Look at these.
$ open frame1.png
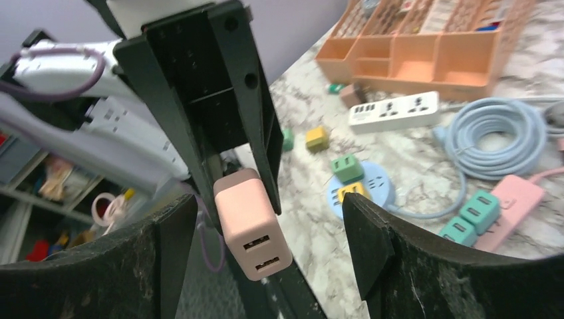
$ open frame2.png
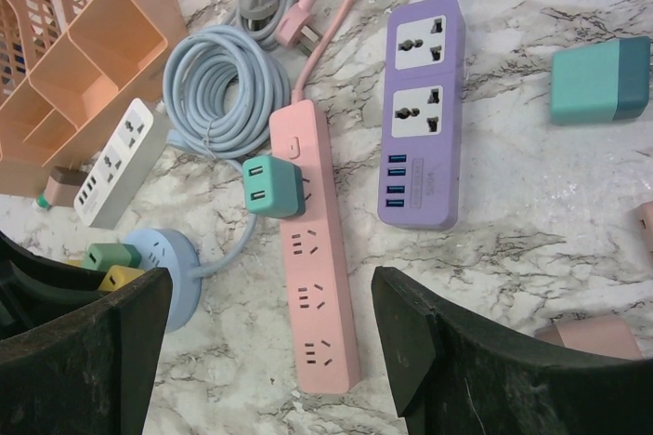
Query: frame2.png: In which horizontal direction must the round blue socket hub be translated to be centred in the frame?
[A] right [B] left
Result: A
